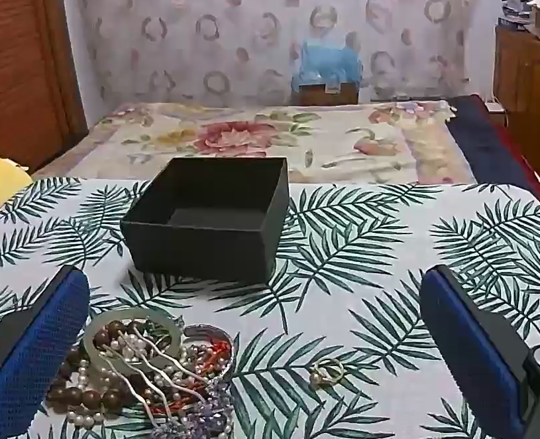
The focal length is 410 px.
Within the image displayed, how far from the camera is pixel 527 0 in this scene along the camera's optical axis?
1.52 meters

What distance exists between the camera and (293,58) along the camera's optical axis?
2.10 meters

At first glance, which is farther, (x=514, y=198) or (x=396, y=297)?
(x=514, y=198)

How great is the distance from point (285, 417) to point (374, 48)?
212.5 centimetres

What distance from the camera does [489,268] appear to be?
323mm

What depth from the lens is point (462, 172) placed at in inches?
40.31

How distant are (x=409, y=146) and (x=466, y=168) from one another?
0.21m

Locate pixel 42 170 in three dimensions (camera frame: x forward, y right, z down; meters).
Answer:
(1.114, -0.701, -0.132)

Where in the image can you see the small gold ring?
(328, 371)

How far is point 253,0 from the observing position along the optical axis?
194.0 centimetres

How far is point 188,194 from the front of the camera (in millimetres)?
447

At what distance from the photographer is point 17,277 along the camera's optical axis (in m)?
0.36

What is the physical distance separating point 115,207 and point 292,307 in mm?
263

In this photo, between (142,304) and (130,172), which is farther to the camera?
(130,172)

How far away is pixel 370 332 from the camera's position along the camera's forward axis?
0.29m

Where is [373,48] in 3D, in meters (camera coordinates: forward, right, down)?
(2.010, 0.567, -0.904)

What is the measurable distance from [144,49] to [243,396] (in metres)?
2.27

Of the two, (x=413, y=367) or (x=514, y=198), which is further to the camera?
(x=514, y=198)
